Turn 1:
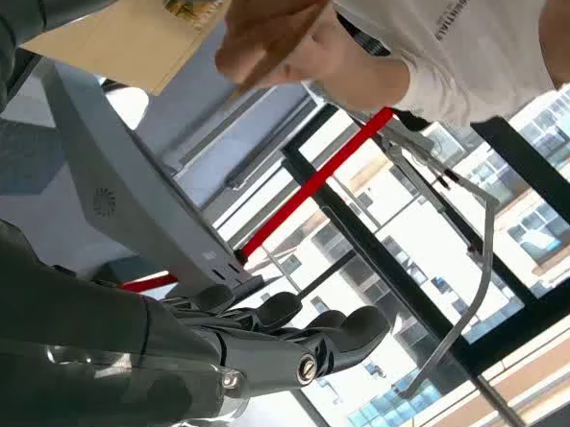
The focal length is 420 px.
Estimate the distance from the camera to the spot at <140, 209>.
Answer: 1193 mm
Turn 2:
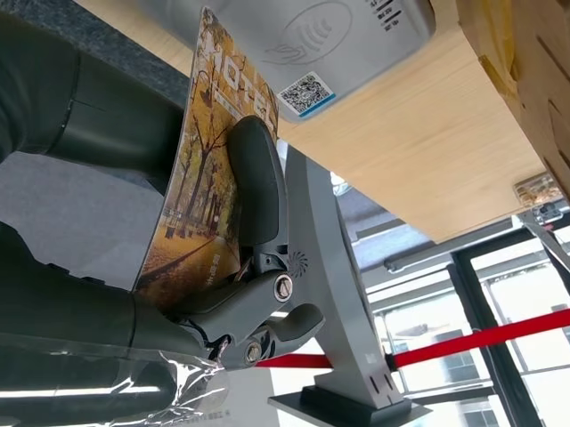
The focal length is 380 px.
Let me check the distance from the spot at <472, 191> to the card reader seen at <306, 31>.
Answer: 325 mm
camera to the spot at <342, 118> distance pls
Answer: 264 mm
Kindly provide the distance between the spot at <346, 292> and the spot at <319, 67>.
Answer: 1106 mm
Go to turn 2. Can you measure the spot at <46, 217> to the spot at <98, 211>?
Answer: 211 mm
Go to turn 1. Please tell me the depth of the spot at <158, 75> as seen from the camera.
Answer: 565 mm
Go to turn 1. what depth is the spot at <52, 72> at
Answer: 1227 mm
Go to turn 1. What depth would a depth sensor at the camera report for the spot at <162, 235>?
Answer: 1180 mm
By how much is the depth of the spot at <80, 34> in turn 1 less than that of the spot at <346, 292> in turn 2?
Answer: 796 mm
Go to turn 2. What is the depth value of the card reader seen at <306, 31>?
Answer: 160 mm
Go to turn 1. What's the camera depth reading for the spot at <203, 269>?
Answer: 1156 mm
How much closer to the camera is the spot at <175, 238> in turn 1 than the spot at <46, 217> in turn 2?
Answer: 364 mm
